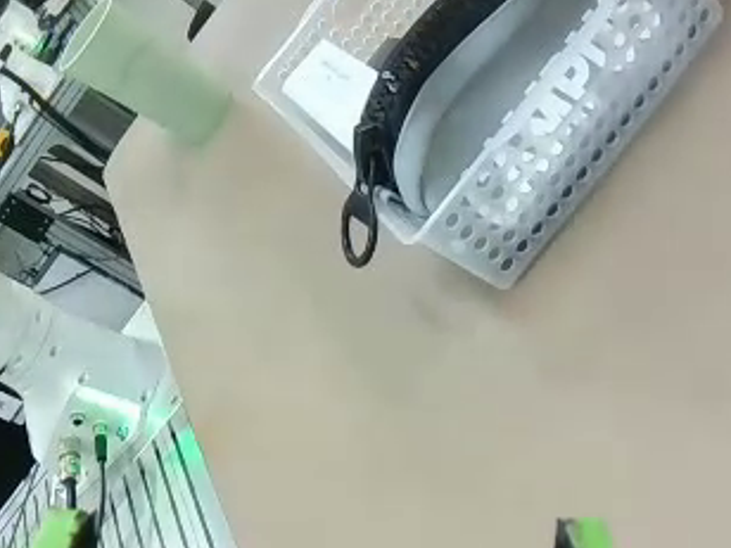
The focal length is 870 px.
Question: Depth reading at point 283,352?
Answer: 63 cm

Question: Depth reading at point 357,79?
Answer: 53 cm

Question: Depth reading at point 452,176?
Answer: 44 cm

Question: Depth reading at point 138,53?
Answer: 80 cm

Question: Depth reading at point 345,307?
Answer: 60 cm

Question: Depth reading at point 98,20?
Answer: 78 cm

Question: 73 cm — is point 566,105 closer than that to the camera?
Answer: Yes

Question: Estimate the distance that separates point 452,176 and point 345,307.
Answer: 19 cm

